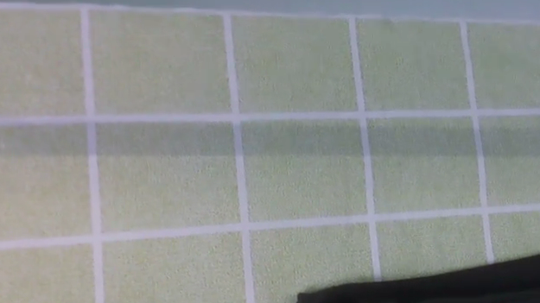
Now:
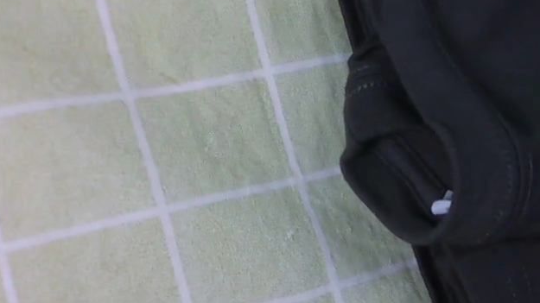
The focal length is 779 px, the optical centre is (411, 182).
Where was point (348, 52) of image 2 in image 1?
out of view
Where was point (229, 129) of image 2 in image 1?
out of view
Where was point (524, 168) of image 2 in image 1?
out of view
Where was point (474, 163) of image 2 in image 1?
out of view
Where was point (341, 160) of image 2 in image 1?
out of view
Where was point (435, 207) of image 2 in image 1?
out of view
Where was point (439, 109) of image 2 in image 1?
out of view
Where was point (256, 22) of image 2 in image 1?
out of view
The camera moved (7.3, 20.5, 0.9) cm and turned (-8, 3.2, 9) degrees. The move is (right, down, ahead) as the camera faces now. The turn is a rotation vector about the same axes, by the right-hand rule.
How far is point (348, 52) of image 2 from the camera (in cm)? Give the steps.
Match in image 1: out of view, so can't triangulate
Depth by eye ≈ 28.4 cm
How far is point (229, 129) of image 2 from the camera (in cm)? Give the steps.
Match in image 1: out of view, so can't triangulate
Depth by eye ≈ 26.6 cm
